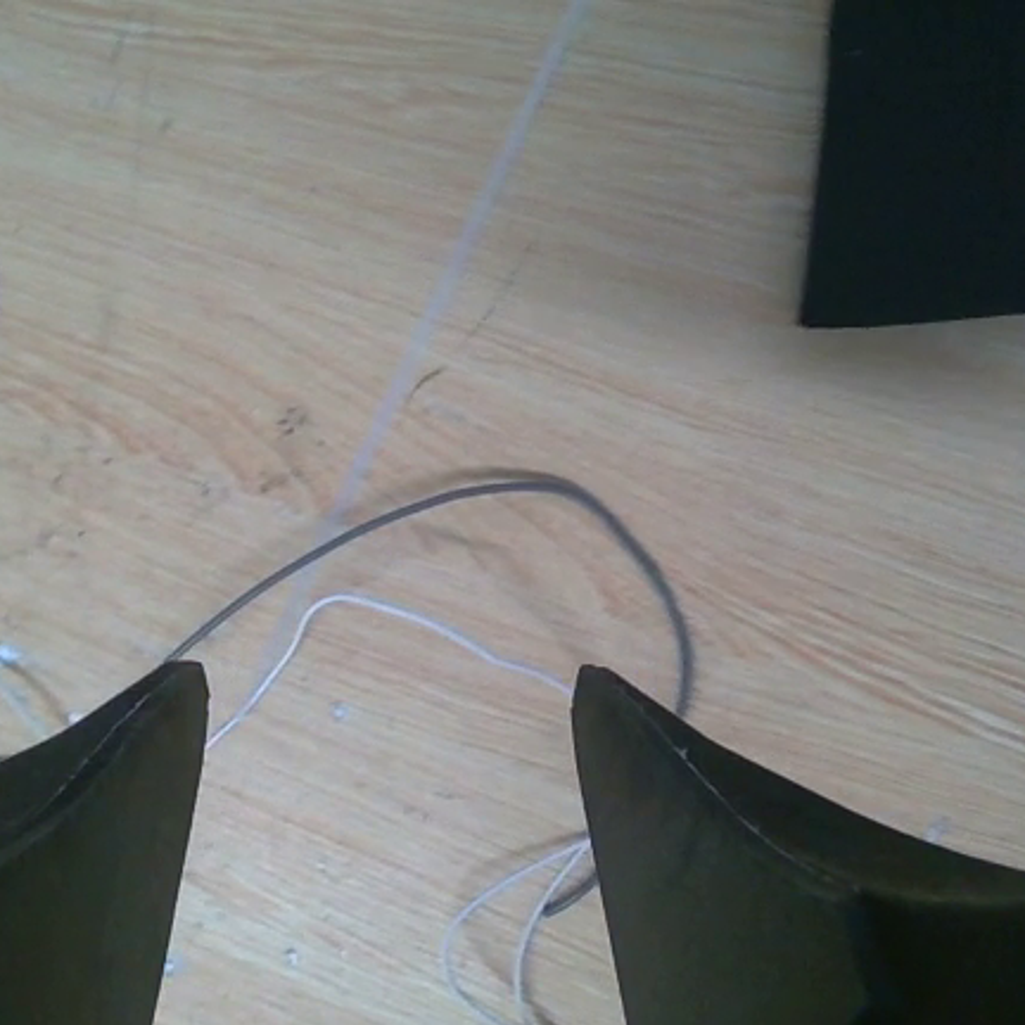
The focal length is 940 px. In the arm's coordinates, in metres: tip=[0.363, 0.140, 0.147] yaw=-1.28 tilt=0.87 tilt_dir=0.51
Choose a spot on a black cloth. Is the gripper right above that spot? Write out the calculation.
Black cloth: at (992, 179)
Spot straight below the gripper: (511, 621)
Error right in the image ≈ 0.119 m
Error up in the image ≈ 0.108 m
Image right, in the arm's axes = (cos(yaw), sin(yaw)) = (cos(-1.28), sin(-1.28)) = (0.287, -0.958)
Image up, in the arm's axes = (-sin(yaw), cos(yaw)) = (0.958, 0.287)
Move = error right * image right + error up * image up = 0.119 * (0.287, -0.958) + 0.108 * (0.958, 0.287) = (0.138, -0.083) m
Goal = tip + move = (0.363, 0.140) + (0.138, -0.083) = (0.501, 0.057) m
Distance to move = sqrt(0.138^2 + (-0.083)^2) = 0.161 m
Lined up (within 0.02 m)? 0.161 >= 0.02, so no
